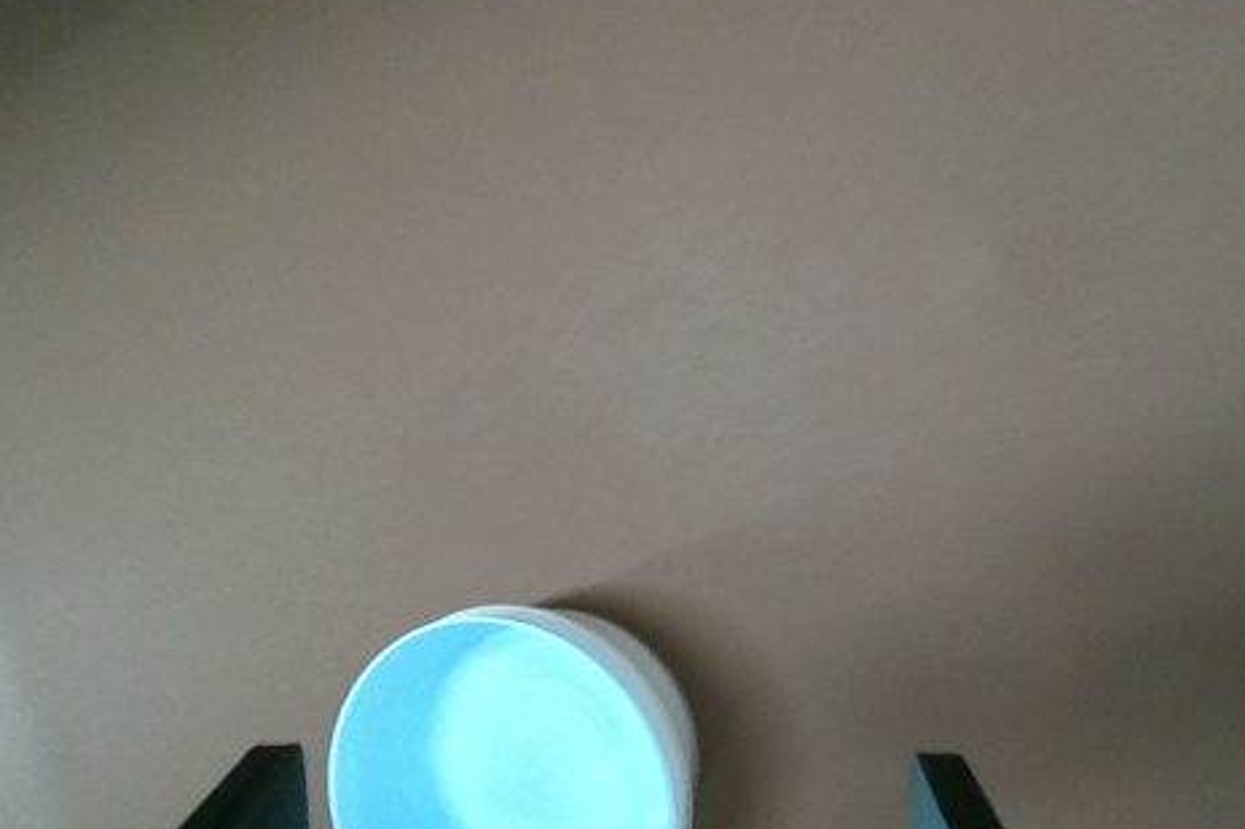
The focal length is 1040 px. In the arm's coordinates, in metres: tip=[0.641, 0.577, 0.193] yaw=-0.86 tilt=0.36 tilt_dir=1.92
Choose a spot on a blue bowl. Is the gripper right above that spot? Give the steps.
Blue bowl: pixel (511, 749)
Going straight down, the gripper lands at: (845, 582)
Gap right in the picture: about -0.117 m
Gap up in the picture: about -0.062 m
Picture right, in the arm's axes = (cos(yaw), sin(yaw)) = (cos(-0.86), sin(-0.86)) = (0.652, -0.758)
Picture up, in the arm's axes = (-sin(yaw), cos(yaw)) = (0.758, 0.652)
Move = gap right * picture right + gap up * picture up = -0.117 * (0.652, -0.758) + (-0.062) * (0.758, 0.652) = (-0.123, 0.048) m
Goal = tip + move = (0.641, 0.577) + (-0.123, 0.048) = (0.518, 0.625) m
Length of the move = sqrt((-0.123)^2 + 0.048^2) = 0.132 m
Lined up (within 0.02 m)? 0.132 >= 0.02, so no
